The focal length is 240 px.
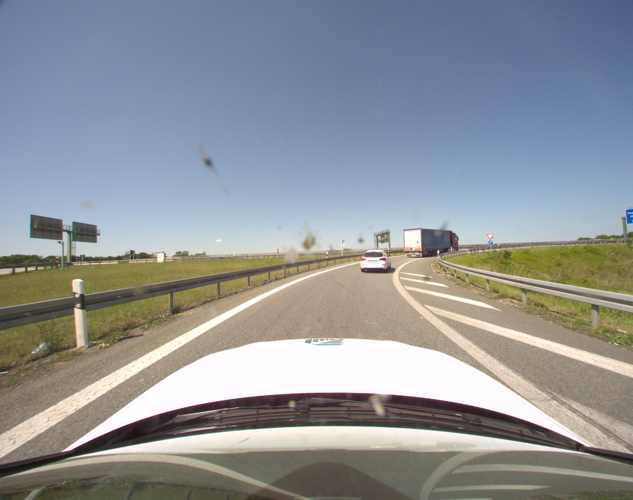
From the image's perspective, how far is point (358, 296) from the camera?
7.64 metres

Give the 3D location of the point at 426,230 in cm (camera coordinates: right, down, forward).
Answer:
(1490, -253, 3350)

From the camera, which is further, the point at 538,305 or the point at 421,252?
the point at 421,252

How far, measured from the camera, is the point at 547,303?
6772mm

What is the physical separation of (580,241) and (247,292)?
71.7m

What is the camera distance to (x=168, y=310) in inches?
245

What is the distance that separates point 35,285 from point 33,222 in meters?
53.5

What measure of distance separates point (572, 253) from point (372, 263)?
2016 inches

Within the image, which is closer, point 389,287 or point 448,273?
point 389,287

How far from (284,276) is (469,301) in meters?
8.88

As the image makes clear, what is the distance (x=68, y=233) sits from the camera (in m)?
49.9

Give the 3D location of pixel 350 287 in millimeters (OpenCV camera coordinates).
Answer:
(1206, 1545, 9561)

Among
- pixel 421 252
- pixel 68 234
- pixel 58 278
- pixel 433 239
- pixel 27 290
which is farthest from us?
pixel 68 234

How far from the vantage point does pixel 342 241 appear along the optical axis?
30357 millimetres

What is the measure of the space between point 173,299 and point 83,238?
6839cm

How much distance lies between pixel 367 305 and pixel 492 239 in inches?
1730

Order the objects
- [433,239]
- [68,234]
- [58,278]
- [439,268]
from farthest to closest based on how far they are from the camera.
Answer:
[68,234] > [433,239] > [439,268] > [58,278]

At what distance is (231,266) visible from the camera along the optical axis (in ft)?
74.1

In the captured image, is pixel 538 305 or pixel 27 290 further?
pixel 27 290

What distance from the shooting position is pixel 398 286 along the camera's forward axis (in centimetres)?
969

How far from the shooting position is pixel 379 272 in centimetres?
1549

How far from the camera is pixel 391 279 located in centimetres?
1201

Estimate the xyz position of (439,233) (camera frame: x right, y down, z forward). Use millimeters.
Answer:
(19042, -2384, 37891)
